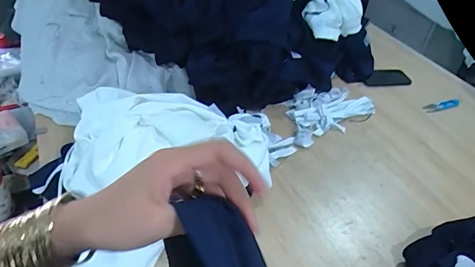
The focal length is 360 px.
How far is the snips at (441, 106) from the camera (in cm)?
99.6
